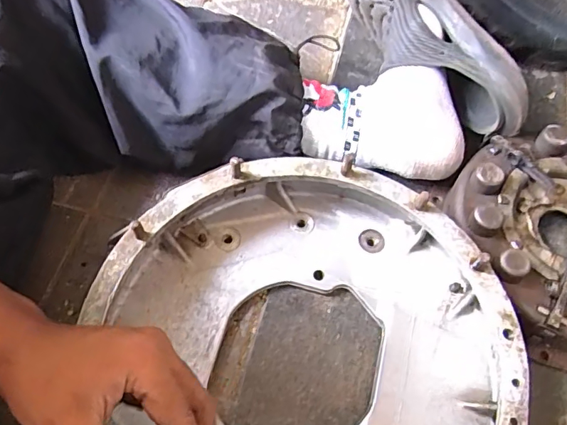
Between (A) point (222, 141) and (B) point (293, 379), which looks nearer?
(B) point (293, 379)

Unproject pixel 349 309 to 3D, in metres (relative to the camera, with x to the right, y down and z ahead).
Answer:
(0.064, 0.094, 0.473)

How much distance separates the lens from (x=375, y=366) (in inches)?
17.50

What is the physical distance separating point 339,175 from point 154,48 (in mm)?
219

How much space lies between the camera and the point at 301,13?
70.1 cm

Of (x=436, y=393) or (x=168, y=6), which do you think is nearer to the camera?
(x=436, y=393)

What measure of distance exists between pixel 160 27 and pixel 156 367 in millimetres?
356

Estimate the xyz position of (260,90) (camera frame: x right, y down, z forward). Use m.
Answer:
(-0.022, -0.119, 0.479)

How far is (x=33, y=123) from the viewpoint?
48.3 centimetres

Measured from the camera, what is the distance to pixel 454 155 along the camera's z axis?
50.6 centimetres

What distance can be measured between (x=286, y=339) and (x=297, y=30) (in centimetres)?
44.2

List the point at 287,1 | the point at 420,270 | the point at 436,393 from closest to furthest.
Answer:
the point at 436,393 < the point at 420,270 < the point at 287,1

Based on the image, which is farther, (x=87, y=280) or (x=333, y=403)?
(x=87, y=280)

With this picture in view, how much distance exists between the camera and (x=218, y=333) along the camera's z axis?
1.474 ft

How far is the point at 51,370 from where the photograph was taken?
0.903 feet

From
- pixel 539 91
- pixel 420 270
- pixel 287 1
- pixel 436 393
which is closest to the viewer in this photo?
pixel 436 393

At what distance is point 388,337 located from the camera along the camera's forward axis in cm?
45.1

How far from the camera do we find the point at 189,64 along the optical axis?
481 mm

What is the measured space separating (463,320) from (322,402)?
0.148 metres

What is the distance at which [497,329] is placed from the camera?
397 millimetres

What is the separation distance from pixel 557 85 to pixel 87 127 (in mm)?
561

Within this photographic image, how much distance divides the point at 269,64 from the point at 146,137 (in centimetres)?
14.8

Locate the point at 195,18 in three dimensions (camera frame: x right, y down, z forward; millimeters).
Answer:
(-89, -198, 501)
